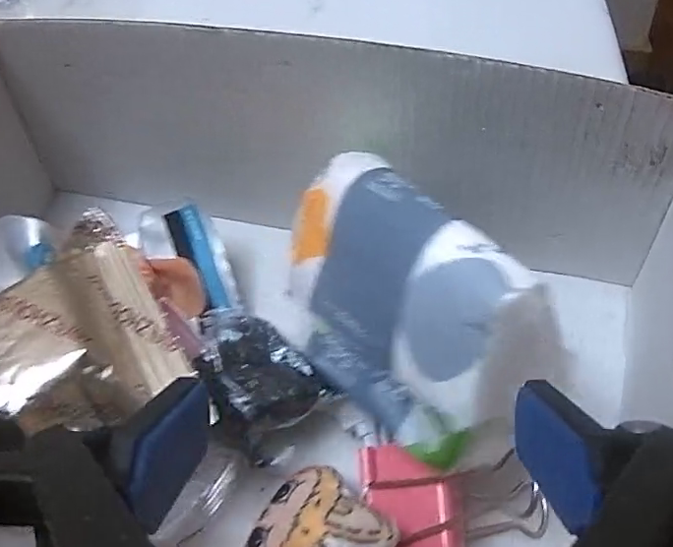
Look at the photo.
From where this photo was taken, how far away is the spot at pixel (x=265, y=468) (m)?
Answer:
about 0.265 m
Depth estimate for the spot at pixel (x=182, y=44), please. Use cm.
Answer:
about 24.9 cm
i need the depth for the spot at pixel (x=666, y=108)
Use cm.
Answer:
about 21.4 cm
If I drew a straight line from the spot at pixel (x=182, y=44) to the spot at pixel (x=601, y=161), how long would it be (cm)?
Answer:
about 15.4 cm
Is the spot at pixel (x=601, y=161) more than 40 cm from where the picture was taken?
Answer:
no
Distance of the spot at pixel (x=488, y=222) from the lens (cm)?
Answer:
about 28.4 cm
